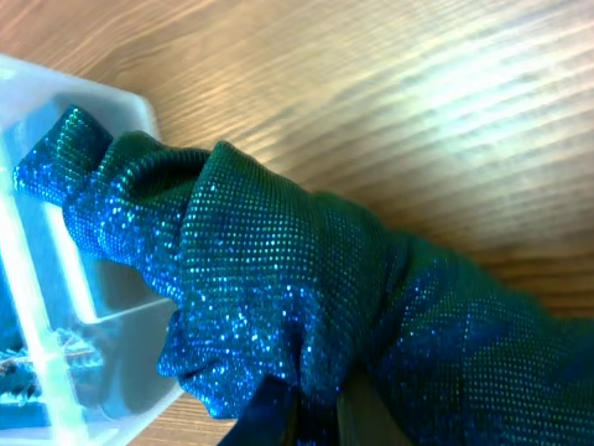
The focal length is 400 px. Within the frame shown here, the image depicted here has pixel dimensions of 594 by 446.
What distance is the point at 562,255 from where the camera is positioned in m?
0.212

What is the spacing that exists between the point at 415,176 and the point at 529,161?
0.063 metres

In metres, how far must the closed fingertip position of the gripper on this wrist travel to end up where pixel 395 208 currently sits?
0.173

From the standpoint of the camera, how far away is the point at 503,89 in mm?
215

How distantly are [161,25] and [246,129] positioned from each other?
0.115m

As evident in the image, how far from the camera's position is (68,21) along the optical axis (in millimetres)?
371

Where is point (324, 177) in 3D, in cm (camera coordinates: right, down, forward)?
(1.9, -3.1, 27.2)

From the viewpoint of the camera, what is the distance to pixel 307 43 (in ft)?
0.870

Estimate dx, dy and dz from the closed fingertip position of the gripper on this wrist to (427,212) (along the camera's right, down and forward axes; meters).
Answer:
(0.076, -0.041, 0.149)

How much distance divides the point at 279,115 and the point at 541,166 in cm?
16.8

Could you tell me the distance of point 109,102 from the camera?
0.303 metres

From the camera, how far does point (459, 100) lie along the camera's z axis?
8.89 inches

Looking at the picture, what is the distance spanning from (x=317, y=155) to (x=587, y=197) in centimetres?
15.9

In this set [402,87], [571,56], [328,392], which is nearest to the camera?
[328,392]

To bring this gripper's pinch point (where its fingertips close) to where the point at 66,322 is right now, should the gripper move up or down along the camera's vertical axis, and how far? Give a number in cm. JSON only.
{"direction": "down", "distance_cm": 2.5}

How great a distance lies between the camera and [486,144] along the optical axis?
0.730 ft

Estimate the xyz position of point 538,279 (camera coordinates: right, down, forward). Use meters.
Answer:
(0.137, 0.032, 0.219)

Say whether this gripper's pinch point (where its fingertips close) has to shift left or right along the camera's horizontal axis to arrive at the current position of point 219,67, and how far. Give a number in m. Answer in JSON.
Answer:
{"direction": "left", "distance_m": 0.062}

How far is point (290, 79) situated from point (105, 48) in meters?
0.187

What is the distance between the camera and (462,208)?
0.234 meters

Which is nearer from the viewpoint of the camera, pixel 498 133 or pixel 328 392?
pixel 328 392

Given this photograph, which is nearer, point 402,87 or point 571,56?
point 571,56

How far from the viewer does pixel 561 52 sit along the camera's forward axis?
20.0 centimetres

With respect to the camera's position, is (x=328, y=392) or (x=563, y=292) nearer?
(x=328, y=392)

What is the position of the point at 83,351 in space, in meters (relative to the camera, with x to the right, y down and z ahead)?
(-0.132, 0.079, 0.254)

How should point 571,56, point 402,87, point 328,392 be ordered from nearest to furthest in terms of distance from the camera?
point 328,392 → point 571,56 → point 402,87
